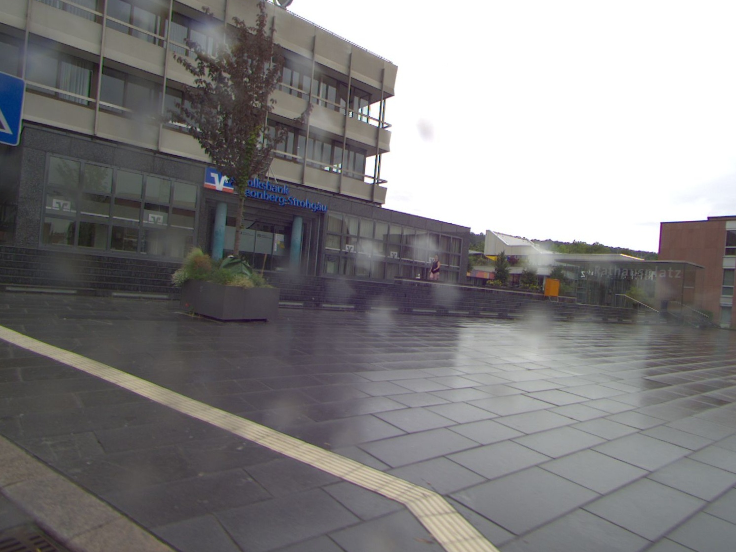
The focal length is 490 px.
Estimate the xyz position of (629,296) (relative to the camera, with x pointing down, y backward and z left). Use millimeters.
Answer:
(1506, -35891, -20002)

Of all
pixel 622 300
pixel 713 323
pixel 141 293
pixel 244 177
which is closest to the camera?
pixel 244 177

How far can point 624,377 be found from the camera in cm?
869

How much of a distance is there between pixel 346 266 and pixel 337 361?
1839 cm

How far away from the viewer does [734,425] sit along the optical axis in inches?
234

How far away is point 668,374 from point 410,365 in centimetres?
590

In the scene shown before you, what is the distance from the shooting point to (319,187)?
2857cm

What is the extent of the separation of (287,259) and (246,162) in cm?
1407

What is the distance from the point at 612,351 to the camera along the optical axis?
12.7 m

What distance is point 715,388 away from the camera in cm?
859

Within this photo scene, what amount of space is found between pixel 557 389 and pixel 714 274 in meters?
45.7

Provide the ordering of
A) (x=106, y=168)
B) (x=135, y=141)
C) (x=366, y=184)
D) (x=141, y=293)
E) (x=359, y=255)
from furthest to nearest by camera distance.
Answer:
(x=366, y=184)
(x=359, y=255)
(x=135, y=141)
(x=106, y=168)
(x=141, y=293)

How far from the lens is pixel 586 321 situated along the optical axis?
25.7m

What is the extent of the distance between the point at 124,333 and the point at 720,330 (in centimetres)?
4919

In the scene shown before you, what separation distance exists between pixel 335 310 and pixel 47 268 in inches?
298

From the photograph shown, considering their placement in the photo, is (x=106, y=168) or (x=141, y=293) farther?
(x=106, y=168)

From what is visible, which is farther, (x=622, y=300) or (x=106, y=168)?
(x=622, y=300)

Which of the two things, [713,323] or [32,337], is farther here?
[713,323]

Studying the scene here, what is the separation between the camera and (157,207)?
20.1 m

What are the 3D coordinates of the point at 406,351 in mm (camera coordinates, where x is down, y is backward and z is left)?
(1359, -9052, -732)

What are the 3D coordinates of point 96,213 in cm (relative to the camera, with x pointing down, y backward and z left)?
(-216, -1844, 974)

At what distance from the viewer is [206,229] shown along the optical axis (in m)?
21.5

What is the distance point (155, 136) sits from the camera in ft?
76.3
